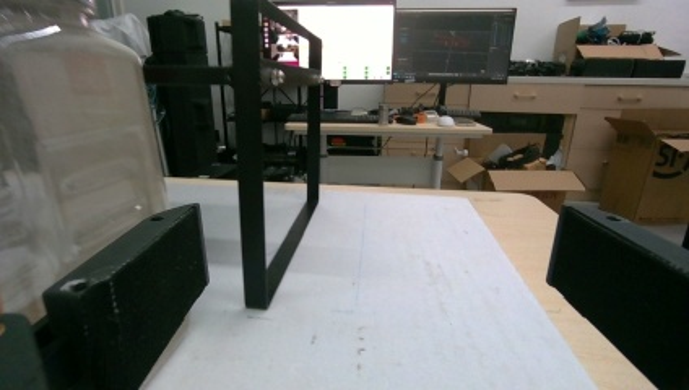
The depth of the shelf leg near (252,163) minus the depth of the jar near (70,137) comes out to 7.4 cm.
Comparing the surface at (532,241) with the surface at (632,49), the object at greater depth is the surface at (632,49).
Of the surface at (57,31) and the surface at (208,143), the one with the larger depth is the surface at (208,143).
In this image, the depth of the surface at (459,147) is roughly 234.9 cm.
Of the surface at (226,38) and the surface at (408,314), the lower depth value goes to the surface at (408,314).
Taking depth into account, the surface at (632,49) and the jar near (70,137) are 304.4 cm apart.
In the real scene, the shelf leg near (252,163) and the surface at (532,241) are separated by 30.7 cm, point to point.
